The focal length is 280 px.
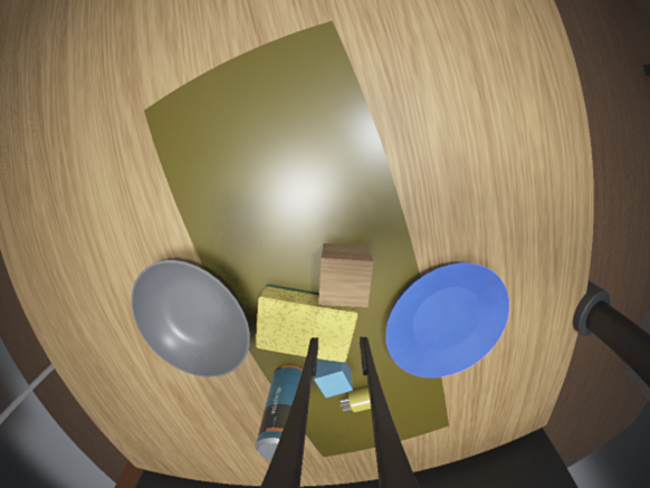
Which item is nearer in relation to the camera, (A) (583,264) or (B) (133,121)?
(B) (133,121)

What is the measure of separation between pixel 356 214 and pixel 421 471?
2.040ft

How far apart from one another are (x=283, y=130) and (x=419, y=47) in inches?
7.07

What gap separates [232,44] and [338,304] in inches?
12.28

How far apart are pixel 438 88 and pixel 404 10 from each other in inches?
4.08

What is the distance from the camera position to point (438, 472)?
46.7 cm

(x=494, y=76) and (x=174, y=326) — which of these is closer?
(x=494, y=76)

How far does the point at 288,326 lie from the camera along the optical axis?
30.6cm

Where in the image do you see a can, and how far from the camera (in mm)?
(277, 408), 285 mm

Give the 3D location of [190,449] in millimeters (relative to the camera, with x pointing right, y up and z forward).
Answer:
(-301, -449, 460)

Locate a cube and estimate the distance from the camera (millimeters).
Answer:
(333, 376), 326 millimeters

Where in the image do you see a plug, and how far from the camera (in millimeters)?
[356,400], 352 millimeters

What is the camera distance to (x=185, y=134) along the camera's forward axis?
285 mm

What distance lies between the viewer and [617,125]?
1.000m

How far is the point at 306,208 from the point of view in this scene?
12.05 inches

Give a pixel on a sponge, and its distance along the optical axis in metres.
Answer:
(302, 322), 0.304 metres

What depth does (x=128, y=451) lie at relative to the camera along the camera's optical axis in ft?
1.657

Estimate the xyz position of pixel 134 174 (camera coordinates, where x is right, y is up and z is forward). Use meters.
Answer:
(-0.243, 0.089, 0.299)

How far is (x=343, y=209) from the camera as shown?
0.305m

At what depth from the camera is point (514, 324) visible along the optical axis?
34.3 centimetres

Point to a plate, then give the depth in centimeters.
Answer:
(448, 321), 33.7 centimeters

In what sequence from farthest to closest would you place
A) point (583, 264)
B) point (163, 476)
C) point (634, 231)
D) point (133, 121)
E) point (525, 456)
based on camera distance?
1. point (634, 231)
2. point (163, 476)
3. point (525, 456)
4. point (583, 264)
5. point (133, 121)

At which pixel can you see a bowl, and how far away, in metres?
(190,318), 0.349 metres
